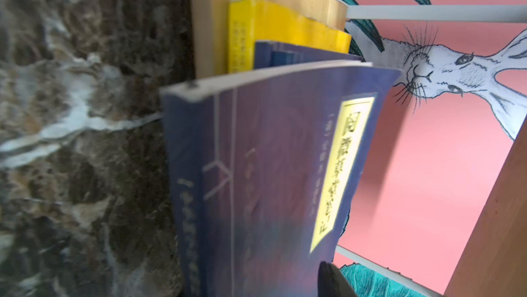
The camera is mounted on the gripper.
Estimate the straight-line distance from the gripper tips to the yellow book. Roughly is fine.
10 centimeters
